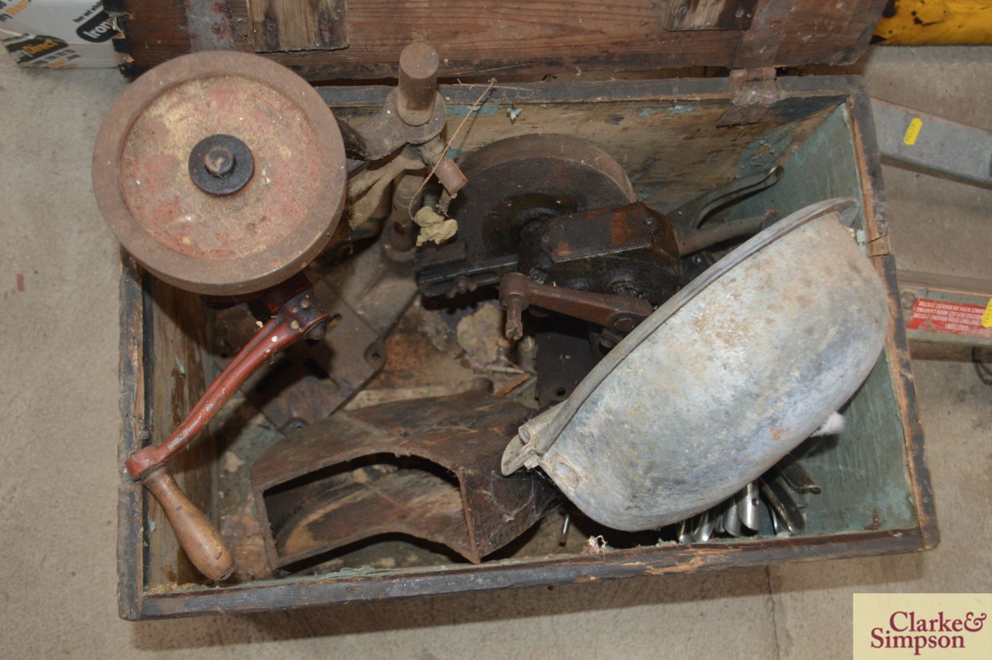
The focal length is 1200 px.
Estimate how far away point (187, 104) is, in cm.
90.1
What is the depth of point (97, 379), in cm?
124.5
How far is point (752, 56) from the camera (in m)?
1.062
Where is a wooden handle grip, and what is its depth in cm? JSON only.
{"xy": [190, 526], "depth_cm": 93.7}
